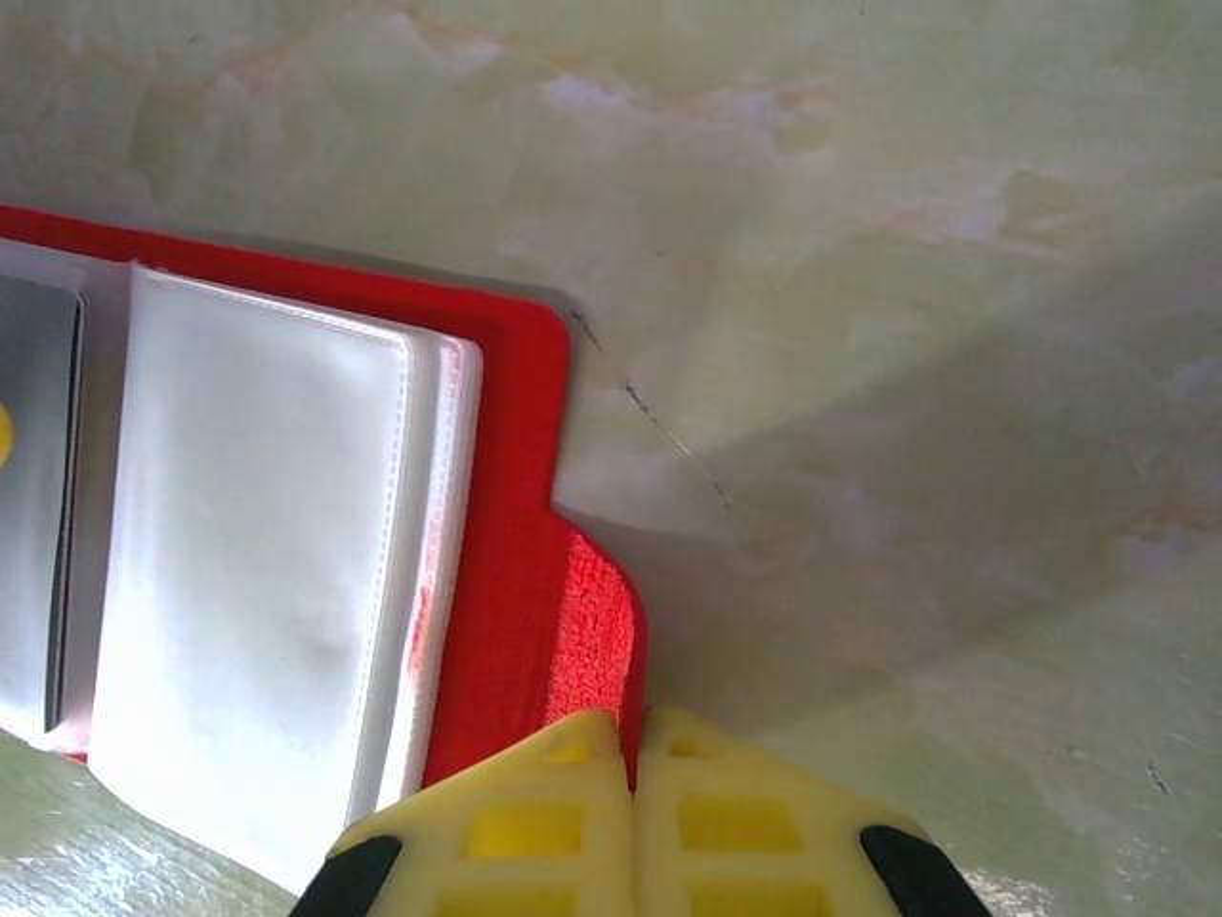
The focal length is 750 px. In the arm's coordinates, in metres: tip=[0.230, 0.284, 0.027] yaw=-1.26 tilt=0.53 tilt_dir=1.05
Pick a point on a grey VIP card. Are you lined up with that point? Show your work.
Grey VIP card: pixel (41, 316)
Where the gripper would land: (669, 707)
Gap right in the picture ≈ -0.110 m
Gap up in the picture ≈ 0.062 m
Picture right, in the arm's axes = (cos(yaw), sin(yaw)) = (cos(-1.26), sin(-1.26)) = (0.306, -0.952)
Picture up, in the arm's axes = (-sin(yaw), cos(yaw)) = (0.952, 0.306)
Move = gap right · picture right + gap up · picture up = -0.110 · (0.306, -0.952) + 0.062 · (0.952, 0.306) = (0.025, 0.124) m
Target = tip + move = (0.230, 0.284) + (0.025, 0.124) = (0.255, 0.408) m
Length of the move = √(0.025² + 0.124²) = 0.126 m
Lined up (within 0.02 m)? 0.126 ≥ 0.02, so no
